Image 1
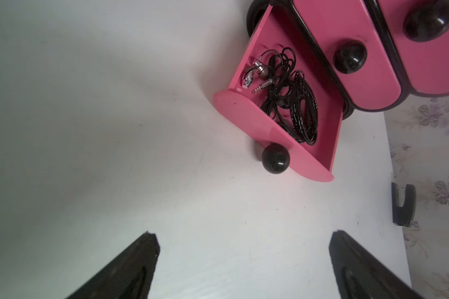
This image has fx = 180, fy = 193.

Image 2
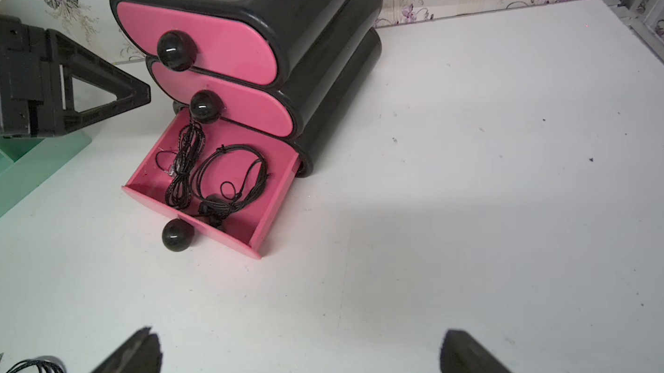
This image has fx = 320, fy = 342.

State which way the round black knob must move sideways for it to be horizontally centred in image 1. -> Left
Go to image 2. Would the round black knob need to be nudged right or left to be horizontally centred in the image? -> Right
